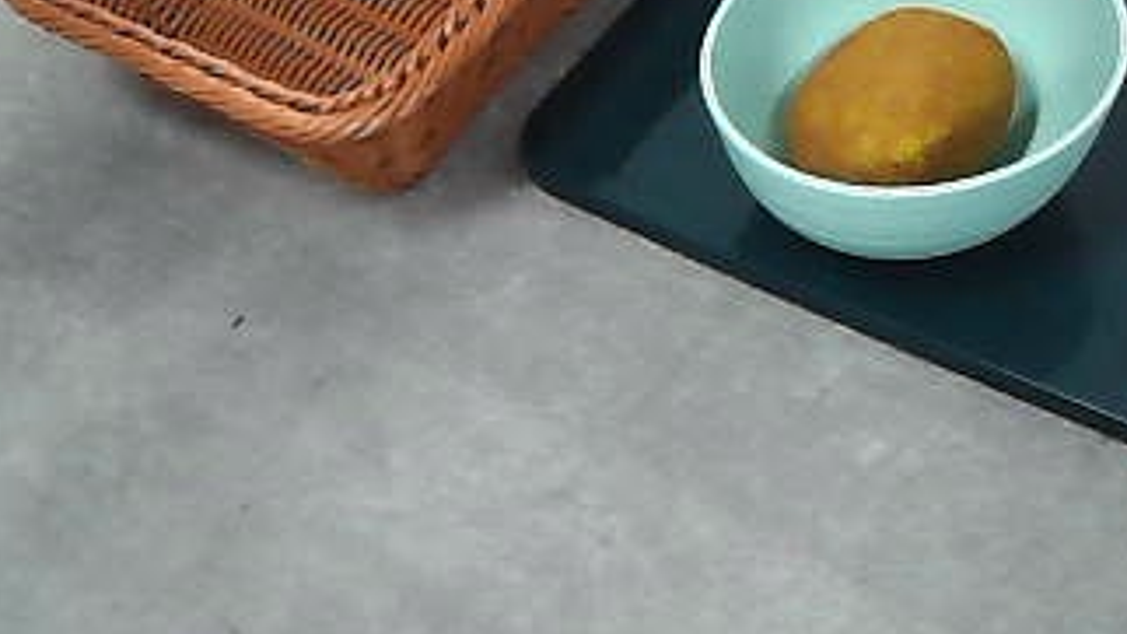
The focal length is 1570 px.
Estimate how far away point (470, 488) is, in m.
0.475
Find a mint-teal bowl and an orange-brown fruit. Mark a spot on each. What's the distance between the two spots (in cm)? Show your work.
Mint-teal bowl: pixel (768, 1), depth ≈ 49.1 cm
Orange-brown fruit: pixel (904, 96), depth ≈ 45.7 cm
Offset in the image plane ≈ 5.1 cm
Depth offset = 49.1 - 45.7 = 3.4 cm
Straight-line distance = sqrt(offset in the image plane^2 + depth offset^2) = sqrt(5.1^2 + 3.4^2) = 6.1 cm
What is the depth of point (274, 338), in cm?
52.4
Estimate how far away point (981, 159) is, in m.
0.464
